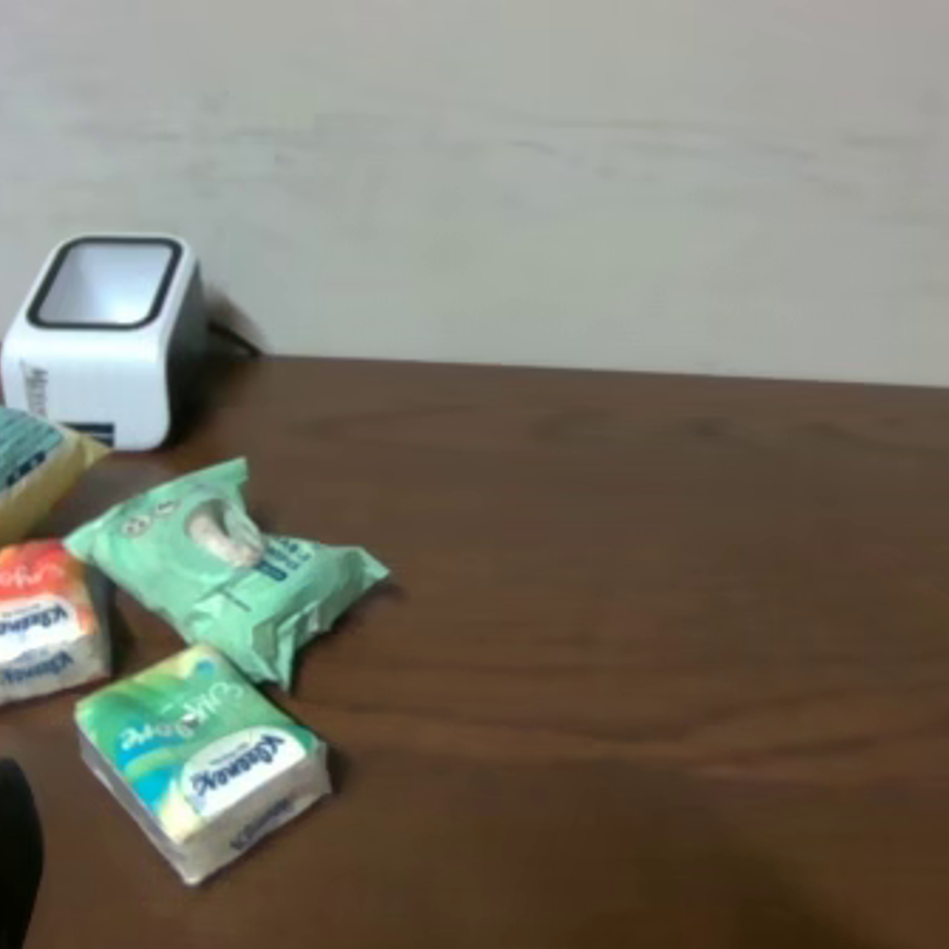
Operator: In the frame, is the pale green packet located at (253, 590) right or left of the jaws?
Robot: left
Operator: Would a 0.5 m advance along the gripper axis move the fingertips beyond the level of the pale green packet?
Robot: Yes.
